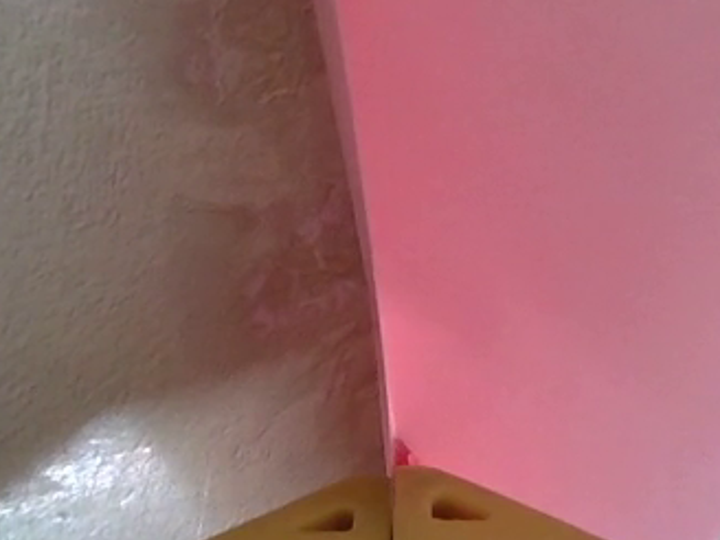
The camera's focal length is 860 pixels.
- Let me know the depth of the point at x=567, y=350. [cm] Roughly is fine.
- 13cm
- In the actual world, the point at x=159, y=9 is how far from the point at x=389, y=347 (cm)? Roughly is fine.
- 6cm
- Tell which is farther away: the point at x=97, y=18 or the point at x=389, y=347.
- the point at x=389, y=347
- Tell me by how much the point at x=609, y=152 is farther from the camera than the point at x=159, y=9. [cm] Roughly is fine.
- 3cm
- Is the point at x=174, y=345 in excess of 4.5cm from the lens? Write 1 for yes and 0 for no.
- 1
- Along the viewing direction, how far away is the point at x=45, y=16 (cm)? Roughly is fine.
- 8cm
